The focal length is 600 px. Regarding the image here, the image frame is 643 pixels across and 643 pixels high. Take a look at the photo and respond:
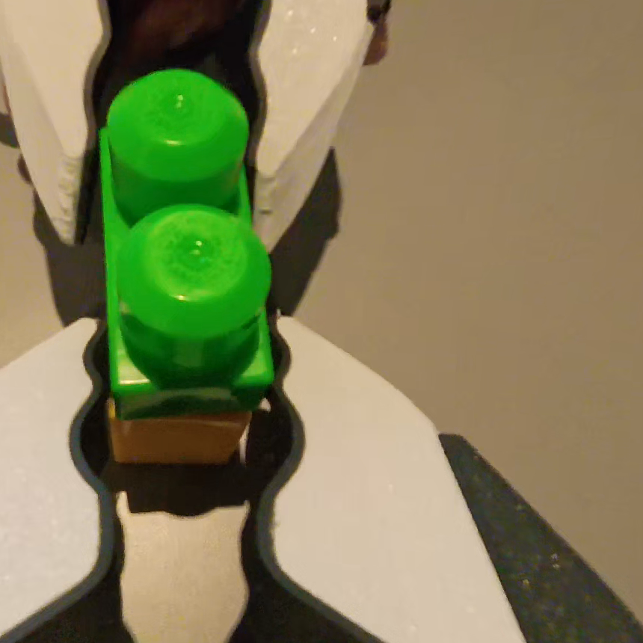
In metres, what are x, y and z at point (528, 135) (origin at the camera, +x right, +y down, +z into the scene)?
(0.071, -0.066, 0.255)

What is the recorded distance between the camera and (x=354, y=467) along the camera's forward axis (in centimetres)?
9.0

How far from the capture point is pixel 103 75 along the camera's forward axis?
0.443 feet

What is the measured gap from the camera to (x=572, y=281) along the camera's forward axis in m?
0.226

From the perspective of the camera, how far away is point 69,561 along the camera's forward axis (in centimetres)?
6.6

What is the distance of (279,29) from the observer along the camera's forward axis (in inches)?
5.34

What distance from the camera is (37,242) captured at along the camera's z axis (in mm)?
176

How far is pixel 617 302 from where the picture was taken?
226mm

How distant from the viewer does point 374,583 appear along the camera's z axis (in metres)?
0.072

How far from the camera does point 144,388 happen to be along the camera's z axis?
107mm
